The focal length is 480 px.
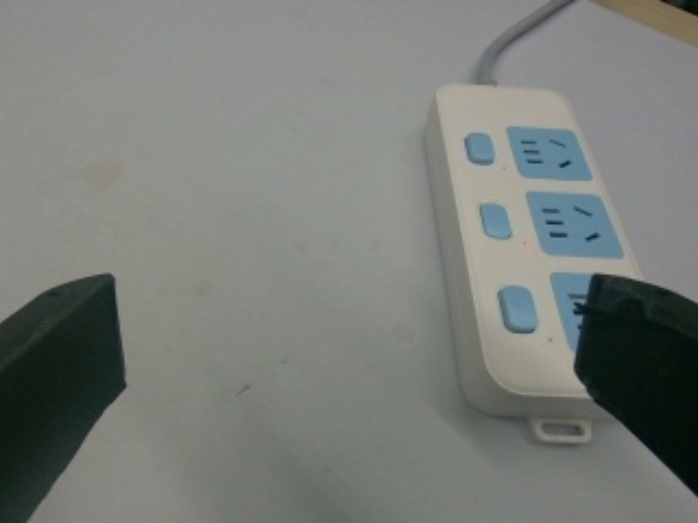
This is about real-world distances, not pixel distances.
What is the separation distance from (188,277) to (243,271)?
2.4cm

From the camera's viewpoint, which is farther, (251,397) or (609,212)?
(609,212)

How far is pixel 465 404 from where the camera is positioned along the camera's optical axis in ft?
0.621

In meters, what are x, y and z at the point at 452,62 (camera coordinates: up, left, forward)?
(0.130, -0.066, 0.314)

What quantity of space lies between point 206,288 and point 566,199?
0.531 feet

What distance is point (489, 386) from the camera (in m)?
0.171

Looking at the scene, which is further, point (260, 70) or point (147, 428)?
point (260, 70)

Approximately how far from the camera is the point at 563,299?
186mm

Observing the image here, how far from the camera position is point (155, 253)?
209mm

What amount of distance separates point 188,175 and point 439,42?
0.197 m

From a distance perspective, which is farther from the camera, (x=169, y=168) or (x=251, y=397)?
(x=169, y=168)

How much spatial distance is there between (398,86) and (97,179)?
0.183 meters

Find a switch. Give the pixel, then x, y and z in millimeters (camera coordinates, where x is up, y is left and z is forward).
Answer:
[515,308], at (-17, -61, 180)

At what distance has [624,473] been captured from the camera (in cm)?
18.2

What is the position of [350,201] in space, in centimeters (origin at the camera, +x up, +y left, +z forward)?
(3.0, 0.0, 24.0)

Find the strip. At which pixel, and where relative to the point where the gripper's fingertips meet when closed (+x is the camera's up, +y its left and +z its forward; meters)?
(526, 234), offset (0.018, -0.074, 0.090)

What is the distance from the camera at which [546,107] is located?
24.9cm

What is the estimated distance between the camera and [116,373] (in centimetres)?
8.5

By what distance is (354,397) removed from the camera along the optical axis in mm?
185
